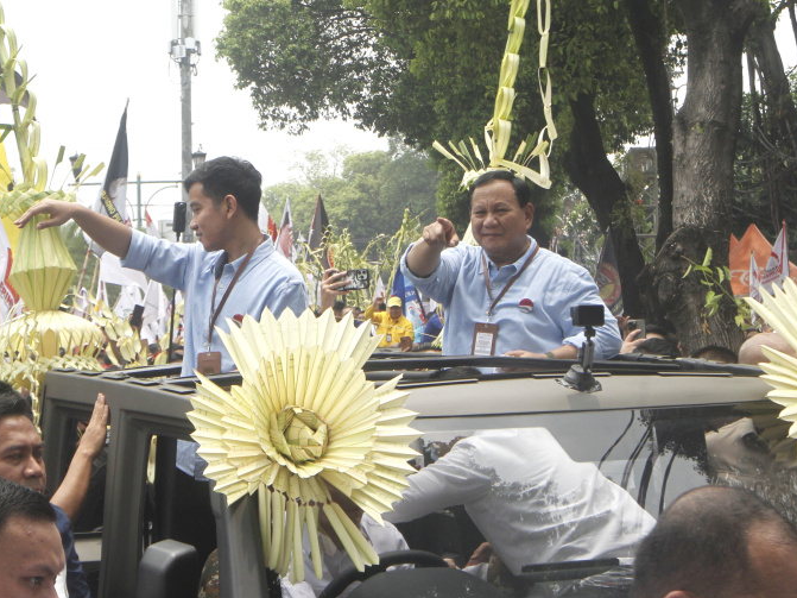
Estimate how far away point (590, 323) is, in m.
2.62
